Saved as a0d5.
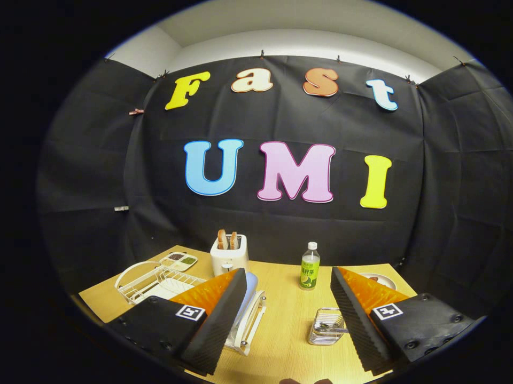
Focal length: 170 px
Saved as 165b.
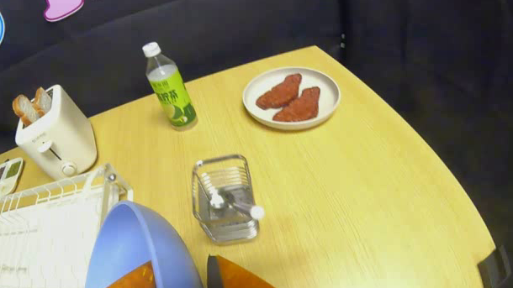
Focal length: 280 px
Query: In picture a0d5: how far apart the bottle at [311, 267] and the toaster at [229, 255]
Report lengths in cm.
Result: 25.6 cm.
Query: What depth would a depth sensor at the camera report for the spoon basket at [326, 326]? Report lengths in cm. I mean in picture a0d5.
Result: 26.6 cm.
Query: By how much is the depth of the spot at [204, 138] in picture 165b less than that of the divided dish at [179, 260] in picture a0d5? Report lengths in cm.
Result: 15.9 cm.
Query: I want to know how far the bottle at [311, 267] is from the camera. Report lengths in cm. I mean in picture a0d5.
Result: 47.0 cm.
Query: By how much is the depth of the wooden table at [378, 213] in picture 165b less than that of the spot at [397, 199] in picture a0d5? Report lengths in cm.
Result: 32.2 cm.
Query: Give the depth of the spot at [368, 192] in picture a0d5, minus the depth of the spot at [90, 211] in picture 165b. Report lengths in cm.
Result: 29.6 cm.
